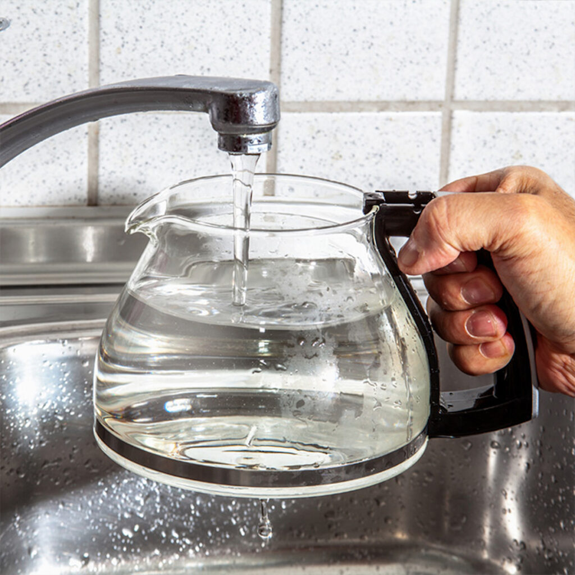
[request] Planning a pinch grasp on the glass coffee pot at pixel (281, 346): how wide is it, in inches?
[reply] 5.3 in.
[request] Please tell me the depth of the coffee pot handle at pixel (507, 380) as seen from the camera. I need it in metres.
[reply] 0.568 m.
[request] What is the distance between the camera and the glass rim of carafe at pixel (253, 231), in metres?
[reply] 0.502 m.
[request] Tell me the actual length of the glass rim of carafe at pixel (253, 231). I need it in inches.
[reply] 4.1 in.
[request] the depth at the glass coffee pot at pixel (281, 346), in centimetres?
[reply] 50.6 cm.
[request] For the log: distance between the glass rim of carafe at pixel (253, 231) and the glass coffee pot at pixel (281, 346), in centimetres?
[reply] 4.9 cm.
